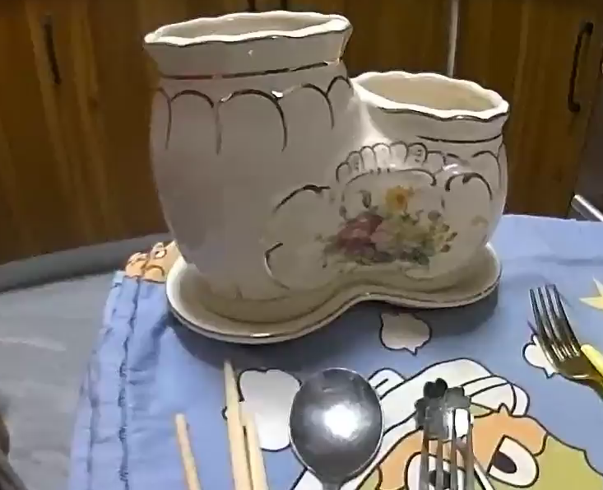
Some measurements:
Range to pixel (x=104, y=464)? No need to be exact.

0.19 m

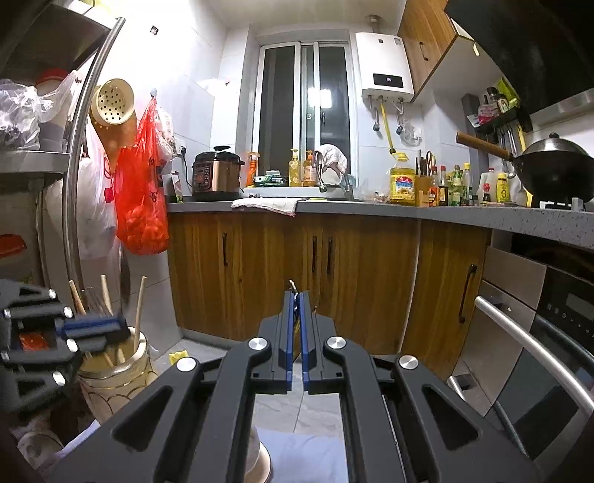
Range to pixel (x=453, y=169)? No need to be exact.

1.01 m

